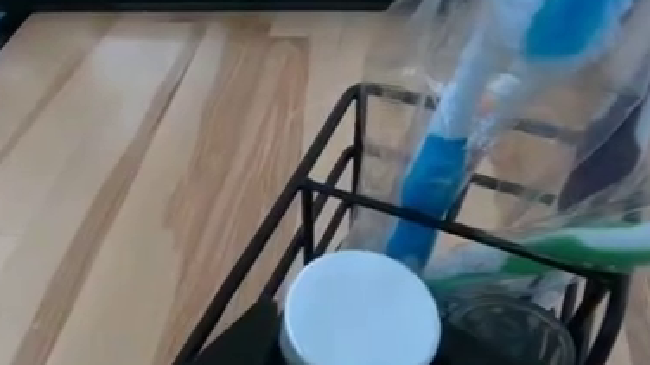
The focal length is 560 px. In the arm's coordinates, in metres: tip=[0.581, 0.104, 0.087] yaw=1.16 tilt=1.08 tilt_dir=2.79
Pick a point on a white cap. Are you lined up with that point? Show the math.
White cap: pixel (358, 327)
Where the gripper would land, going straight down: (338, 324)
Gap right in the image ≈ 0.003 m
Gap up in the image ≈ -0.016 m
Image right, in the arm's axes = (cos(yaw), sin(yaw)) = (cos(1.16), sin(1.16)) = (0.399, 0.917)
Image up, in the arm's axes = (-sin(yaw), cos(yaw)) = (-0.917, 0.399)
Move = gap right × image right + gap up × image up = 0.003 × (0.399, 0.917) + (-0.016) × (-0.917, 0.399) = (0.016, -0.004) m
Goal = tip + move = (0.581, 0.104) + (0.016, -0.004) = (0.597, 0.100) m
Length of the move = √(0.016² + (-0.004)²) = 0.016 m
Lined up (within 0.02 m)? 0.016 < 0.02, so yes
